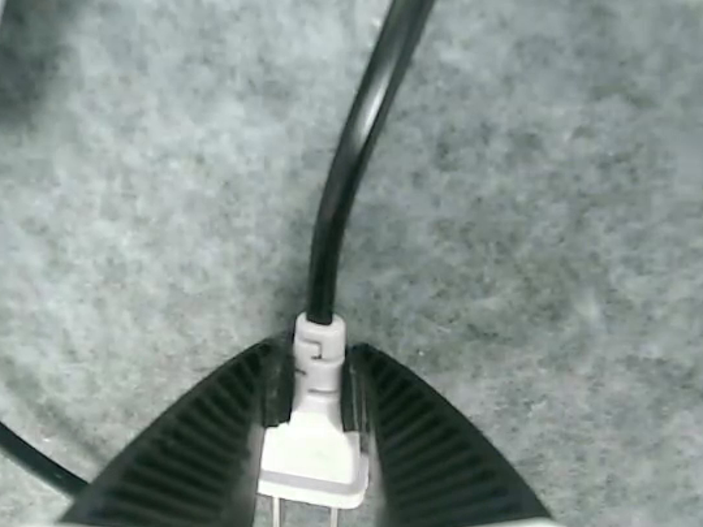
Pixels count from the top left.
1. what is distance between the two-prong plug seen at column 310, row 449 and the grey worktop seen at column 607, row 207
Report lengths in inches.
I'd say 2.9 inches.
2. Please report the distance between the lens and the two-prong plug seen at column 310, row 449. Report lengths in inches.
About 4.6 inches from the camera.
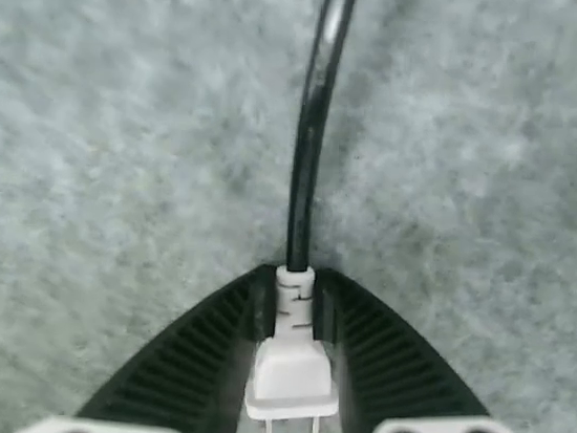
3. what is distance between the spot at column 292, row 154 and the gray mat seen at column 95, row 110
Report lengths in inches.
I'd say 1.7 inches.
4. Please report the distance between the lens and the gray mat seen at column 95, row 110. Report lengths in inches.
About 4.1 inches from the camera.
